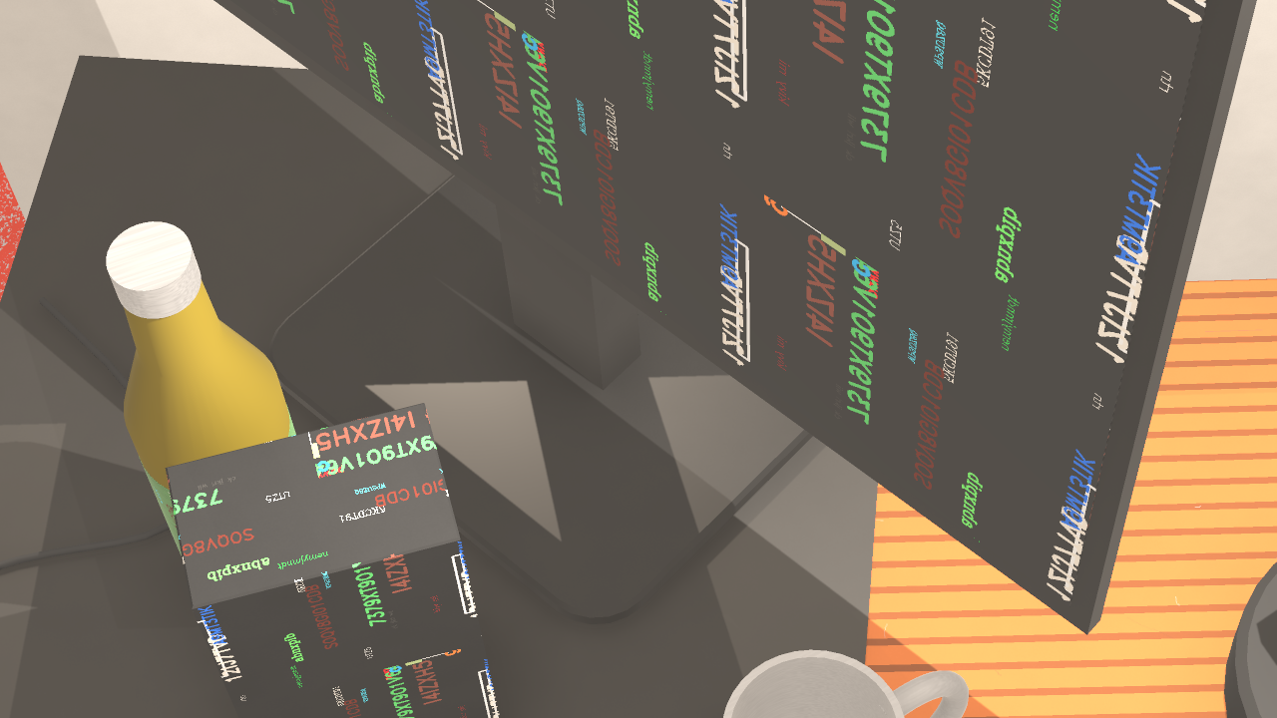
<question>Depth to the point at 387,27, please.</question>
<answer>93.6 cm</answer>
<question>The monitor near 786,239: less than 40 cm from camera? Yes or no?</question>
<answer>no</answer>
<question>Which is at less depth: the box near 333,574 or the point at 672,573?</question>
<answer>the box near 333,574</answer>
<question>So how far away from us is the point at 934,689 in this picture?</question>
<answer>89.3 cm</answer>
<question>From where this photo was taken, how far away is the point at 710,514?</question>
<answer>101.7 cm</answer>
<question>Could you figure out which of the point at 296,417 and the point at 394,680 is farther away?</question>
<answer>the point at 296,417</answer>
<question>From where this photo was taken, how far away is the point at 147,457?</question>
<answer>89.9 cm</answer>
